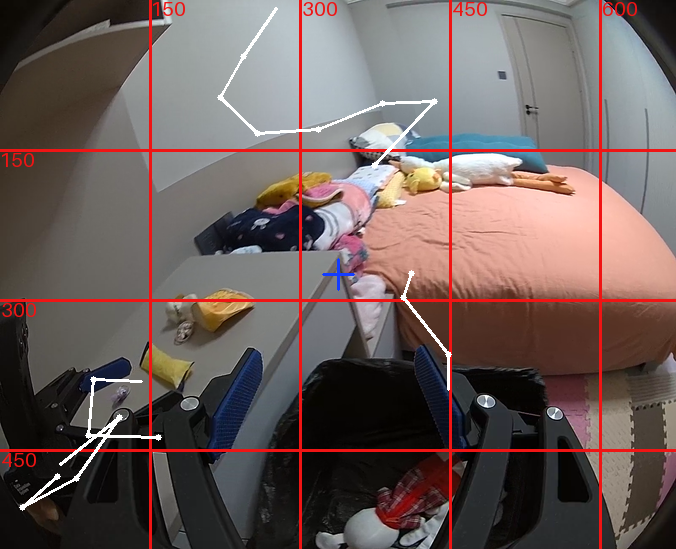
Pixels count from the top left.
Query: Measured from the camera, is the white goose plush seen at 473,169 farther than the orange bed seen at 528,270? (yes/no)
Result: Yes.
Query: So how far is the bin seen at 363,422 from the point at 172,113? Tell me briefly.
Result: Close to 36.8in.
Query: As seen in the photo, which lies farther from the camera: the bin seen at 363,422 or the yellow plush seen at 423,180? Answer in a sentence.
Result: It's the yellow plush.
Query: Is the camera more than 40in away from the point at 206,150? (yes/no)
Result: No.
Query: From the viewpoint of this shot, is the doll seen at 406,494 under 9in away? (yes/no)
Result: No.
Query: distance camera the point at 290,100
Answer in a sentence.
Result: The camera is 40.6in from the point at 290,100.
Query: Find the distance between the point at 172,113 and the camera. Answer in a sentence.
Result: I'd say 20.9in.
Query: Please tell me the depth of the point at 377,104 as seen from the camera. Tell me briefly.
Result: Around 90.0in.
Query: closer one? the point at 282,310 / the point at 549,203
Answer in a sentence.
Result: The point at 282,310 is nearer the lens.
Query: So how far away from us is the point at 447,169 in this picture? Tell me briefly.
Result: 52.6in or so.
